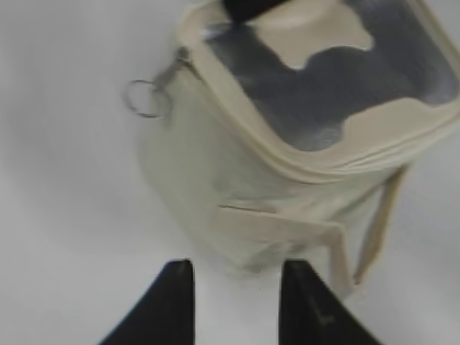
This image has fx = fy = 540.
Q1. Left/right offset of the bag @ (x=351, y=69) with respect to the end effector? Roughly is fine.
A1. Looks like 6 cm to the right.

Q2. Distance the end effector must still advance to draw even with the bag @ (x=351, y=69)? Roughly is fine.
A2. Roughly 17 cm ahead of the tips.

